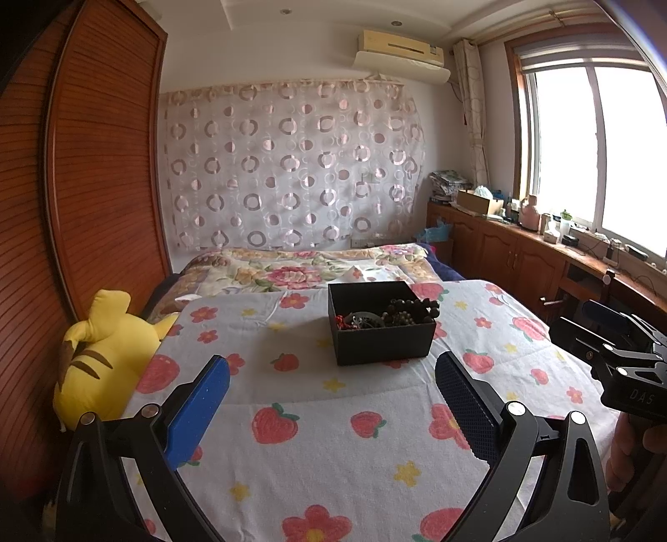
Between the surface at (213, 220) and the surface at (546, 280), what's closest to the camera?
the surface at (546, 280)
What's the camera's distance to the surface at (525, 268)? No need to be exact. Spell it out.
one hundred twenty-three centimetres
what is distance between the surface at (476, 147) and the surface at (213, 220)
No need to be exact. Spell it out.
two hundred thirty-eight centimetres
Range to the surface at (277, 249)? No need to be exact. Spell it out.
two hundred twenty-two centimetres
Depth estimate for the surface at (144, 304), please. No need to be exact. Spell it out.
ninety-one centimetres
Tell me how far into the scene the surface at (239, 356) sits, measured from the camera. No need to be exact. Spell it out.
thirty-three centimetres
